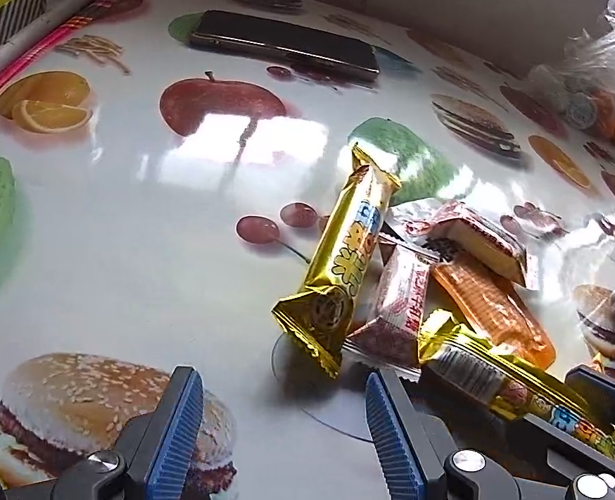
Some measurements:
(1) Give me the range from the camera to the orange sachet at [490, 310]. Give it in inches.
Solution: Close to 8.1 in.
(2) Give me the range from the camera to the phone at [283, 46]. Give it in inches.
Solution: Close to 13.2 in.
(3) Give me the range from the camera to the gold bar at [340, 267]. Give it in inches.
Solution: Close to 6.9 in.
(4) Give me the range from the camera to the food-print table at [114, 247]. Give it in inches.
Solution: Close to 7.0 in.
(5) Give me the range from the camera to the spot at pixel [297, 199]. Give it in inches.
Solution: Close to 9.0 in.
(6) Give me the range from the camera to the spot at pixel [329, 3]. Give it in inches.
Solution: Close to 19.8 in.
